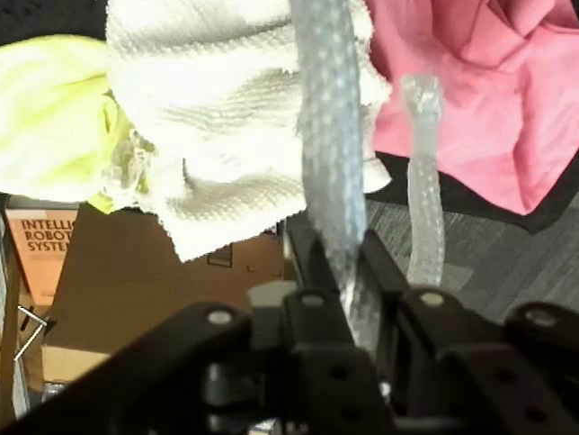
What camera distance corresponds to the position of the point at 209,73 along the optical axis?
1.147 feet

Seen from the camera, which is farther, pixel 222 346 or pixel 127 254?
pixel 127 254

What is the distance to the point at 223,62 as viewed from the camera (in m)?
0.346

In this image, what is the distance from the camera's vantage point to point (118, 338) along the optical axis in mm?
869

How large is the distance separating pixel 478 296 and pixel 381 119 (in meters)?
1.933

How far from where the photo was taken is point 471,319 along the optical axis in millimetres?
128

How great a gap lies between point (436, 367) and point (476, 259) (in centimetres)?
209.3

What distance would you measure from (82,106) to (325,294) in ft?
1.165

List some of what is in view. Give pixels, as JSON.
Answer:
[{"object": "pale braided rope", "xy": [325, 44]}]

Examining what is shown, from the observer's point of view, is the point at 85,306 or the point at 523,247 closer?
the point at 85,306

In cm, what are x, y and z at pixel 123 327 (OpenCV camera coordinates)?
(-22.5, 14.9, 88.3)

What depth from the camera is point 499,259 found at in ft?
6.997

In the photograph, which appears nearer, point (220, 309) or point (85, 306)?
point (220, 309)

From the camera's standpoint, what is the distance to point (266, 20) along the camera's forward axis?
0.347 meters

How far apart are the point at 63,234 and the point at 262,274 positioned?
1.120 ft

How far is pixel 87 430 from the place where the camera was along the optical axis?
0.090 m

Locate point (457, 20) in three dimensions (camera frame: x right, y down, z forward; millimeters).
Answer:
(104, -123, 421)

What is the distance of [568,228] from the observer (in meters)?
2.031
